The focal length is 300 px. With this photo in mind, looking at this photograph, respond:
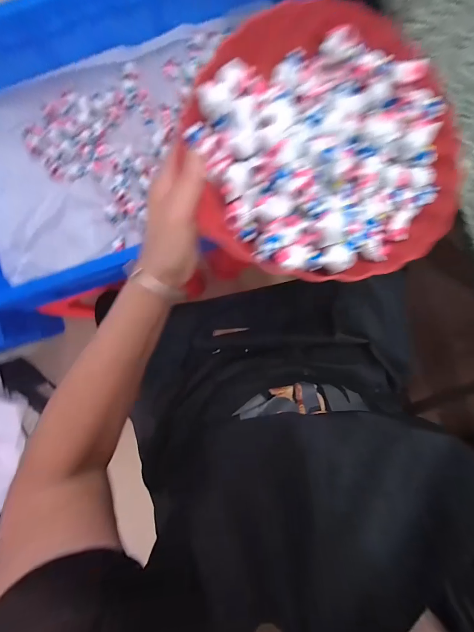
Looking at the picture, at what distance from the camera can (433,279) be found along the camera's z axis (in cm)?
103.5

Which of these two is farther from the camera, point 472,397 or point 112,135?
point 472,397

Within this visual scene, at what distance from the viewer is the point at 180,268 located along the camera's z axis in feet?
0.859

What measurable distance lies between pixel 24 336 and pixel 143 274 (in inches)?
33.86

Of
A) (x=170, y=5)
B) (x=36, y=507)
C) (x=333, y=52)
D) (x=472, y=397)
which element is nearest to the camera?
(x=36, y=507)

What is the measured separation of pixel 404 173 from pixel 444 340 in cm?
99.7

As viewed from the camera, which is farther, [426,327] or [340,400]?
[426,327]

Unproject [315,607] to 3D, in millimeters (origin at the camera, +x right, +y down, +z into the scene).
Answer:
(37, 137, 144)

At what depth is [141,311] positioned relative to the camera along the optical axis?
0.840ft

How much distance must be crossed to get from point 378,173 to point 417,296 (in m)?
0.964

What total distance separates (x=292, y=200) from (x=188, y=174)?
0.277 feet

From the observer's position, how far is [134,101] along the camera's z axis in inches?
20.77

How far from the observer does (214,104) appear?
24.6 centimetres

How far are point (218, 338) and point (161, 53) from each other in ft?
1.678

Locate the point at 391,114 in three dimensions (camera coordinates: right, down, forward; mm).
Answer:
(141, -183, 272)

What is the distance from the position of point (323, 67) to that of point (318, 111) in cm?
5.7

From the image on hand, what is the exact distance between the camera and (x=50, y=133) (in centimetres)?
52.9

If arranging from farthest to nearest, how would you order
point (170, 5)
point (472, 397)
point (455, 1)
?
point (472, 397)
point (170, 5)
point (455, 1)

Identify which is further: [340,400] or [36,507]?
[340,400]

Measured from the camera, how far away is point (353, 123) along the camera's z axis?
27.5 cm

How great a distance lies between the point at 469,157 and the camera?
322 millimetres

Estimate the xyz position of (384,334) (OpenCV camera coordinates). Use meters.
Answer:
(0.219, 0.026, 0.446)

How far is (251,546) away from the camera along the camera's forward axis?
0.543 feet
